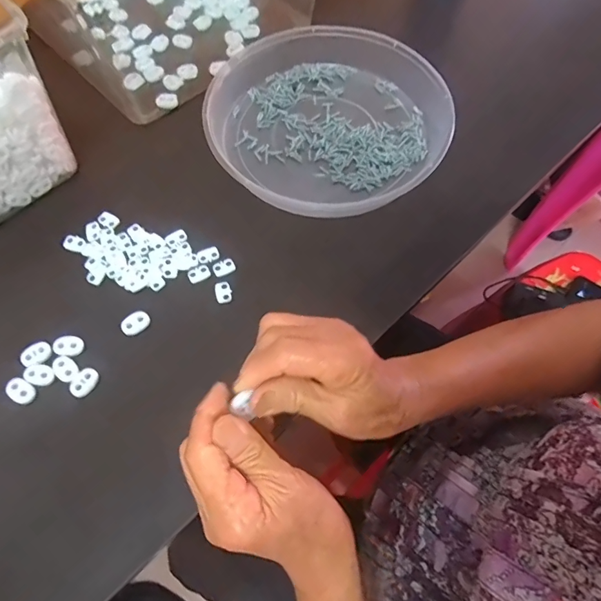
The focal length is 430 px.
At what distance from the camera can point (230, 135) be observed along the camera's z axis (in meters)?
0.443

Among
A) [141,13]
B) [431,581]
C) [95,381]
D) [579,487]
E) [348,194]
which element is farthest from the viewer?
[141,13]

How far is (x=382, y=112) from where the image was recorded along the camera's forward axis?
18.04 inches

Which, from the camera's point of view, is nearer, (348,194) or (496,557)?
(496,557)

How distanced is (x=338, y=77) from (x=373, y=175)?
0.141 m

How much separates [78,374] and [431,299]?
3.278 feet

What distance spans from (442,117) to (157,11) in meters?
0.374

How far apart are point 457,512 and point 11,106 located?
0.458 m

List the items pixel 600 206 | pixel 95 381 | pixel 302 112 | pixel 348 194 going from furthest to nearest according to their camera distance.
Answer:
pixel 600 206
pixel 302 112
pixel 348 194
pixel 95 381

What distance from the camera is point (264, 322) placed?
28.1 cm

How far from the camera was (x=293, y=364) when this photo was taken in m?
0.241

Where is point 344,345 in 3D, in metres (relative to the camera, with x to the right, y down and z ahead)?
(0.026, 0.027, 0.250)

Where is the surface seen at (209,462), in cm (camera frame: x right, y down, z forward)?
(-4.8, 8.6, 22.6)

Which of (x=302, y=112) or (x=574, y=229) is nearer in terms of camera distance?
(x=302, y=112)

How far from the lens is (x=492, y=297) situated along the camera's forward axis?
26.41 inches

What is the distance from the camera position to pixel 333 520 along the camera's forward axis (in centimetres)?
24.2

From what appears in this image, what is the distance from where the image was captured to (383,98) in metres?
0.465

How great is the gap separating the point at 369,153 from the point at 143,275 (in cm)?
24.7

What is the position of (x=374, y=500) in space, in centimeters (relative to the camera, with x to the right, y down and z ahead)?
(7.5, 20.1, 42.9)

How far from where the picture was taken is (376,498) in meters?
0.429

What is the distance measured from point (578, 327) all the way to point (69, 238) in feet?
1.405

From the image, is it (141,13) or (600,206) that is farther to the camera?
(600,206)

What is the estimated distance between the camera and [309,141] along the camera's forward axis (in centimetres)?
43.5
